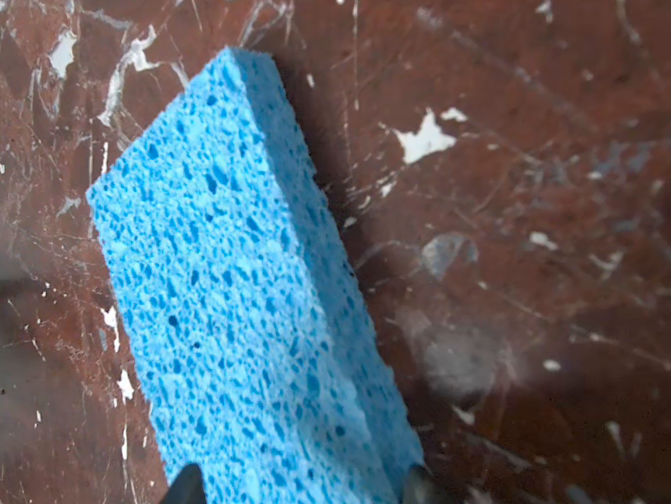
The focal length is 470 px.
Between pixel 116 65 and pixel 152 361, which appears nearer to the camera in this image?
pixel 152 361

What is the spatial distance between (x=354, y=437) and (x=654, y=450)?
0.171 feet

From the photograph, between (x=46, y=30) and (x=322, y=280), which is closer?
(x=322, y=280)

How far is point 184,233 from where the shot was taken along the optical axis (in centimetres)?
12.4

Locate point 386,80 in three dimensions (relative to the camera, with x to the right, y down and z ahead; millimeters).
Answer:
(11, -36, 105)

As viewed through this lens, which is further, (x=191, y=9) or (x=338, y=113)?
(x=191, y=9)

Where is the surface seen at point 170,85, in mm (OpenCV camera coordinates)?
(-53, -50, 144)

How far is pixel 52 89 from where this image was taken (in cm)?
18.5

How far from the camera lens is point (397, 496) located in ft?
0.323

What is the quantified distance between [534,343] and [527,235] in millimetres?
19

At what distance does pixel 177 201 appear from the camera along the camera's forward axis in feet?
0.407

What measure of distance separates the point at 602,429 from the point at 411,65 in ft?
0.244

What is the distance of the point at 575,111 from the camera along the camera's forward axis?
0.283 ft

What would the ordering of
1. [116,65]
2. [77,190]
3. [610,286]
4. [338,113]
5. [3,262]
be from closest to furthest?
[610,286], [338,113], [116,65], [77,190], [3,262]

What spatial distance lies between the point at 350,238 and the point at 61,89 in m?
0.145

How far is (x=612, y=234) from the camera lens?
0.086 m

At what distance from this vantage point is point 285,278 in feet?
0.349

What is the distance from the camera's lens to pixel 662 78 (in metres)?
0.079

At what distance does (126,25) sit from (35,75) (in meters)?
0.070

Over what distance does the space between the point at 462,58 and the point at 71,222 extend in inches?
6.49

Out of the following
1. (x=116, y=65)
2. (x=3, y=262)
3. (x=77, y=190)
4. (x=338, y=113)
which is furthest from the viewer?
(x=3, y=262)

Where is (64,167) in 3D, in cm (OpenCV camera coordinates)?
(-11.3, -3.3, 18.7)

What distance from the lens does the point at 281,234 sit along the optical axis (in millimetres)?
106
